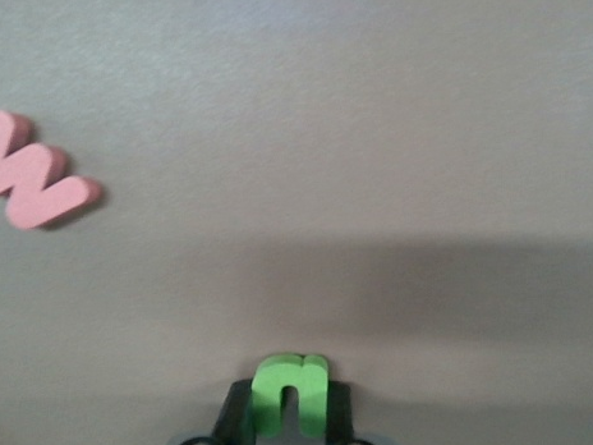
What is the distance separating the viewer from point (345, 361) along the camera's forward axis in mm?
156

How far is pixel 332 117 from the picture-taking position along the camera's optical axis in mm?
149

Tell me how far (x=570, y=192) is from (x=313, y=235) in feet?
0.261

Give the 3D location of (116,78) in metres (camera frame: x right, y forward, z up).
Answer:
(-0.054, 0.152, 0.043)

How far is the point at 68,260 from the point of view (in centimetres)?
15.9

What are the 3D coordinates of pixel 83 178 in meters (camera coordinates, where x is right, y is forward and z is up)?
(-0.064, 0.152, 0.013)

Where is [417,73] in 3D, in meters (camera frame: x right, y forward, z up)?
(0.036, 0.146, 0.044)

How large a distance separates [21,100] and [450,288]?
0.471ft

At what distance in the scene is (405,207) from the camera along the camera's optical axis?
15.0 cm

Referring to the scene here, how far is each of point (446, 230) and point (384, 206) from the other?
21 millimetres

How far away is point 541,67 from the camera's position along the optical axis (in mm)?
143

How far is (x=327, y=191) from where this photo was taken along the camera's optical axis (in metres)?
0.151

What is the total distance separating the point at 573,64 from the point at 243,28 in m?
0.098

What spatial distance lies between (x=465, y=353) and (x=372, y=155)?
6.9 centimetres

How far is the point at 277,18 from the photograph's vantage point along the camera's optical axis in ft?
0.483

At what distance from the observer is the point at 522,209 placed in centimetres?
14.7

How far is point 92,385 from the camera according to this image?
16.3 cm

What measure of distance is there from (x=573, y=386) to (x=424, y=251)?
0.216ft
